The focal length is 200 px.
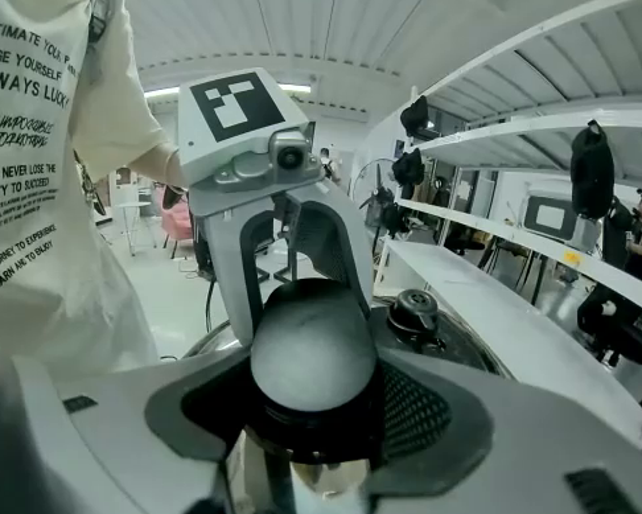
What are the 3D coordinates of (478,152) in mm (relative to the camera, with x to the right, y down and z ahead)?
(988, -646, 973)

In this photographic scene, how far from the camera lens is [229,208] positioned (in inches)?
5.00

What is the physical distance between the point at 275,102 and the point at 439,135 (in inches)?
237.92

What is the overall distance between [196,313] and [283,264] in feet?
4.075

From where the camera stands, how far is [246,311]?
0.113 metres

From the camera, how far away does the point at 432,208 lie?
3.685 ft

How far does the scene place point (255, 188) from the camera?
134 mm

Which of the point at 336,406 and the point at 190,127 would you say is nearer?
the point at 336,406

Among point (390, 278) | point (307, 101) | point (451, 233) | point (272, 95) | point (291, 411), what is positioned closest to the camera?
point (291, 411)

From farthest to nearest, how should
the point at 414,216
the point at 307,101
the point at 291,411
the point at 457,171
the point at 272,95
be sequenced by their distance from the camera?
the point at 414,216 > the point at 307,101 > the point at 457,171 > the point at 272,95 > the point at 291,411

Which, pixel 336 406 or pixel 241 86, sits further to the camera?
pixel 241 86

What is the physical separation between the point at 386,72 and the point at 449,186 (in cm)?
200.2

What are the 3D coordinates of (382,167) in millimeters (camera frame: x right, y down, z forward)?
(722, -1050, 2170)

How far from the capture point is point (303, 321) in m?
0.098

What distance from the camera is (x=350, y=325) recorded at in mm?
97

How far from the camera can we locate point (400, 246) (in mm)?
1597

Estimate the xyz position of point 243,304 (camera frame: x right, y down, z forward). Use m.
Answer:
(-0.046, 0.029, 0.114)

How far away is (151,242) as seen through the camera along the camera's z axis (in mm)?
2533

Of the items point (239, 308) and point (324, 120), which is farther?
point (324, 120)

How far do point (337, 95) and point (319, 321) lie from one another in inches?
178.91

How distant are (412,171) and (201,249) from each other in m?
1.973

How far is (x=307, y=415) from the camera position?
61 mm

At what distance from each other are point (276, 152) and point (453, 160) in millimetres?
1783
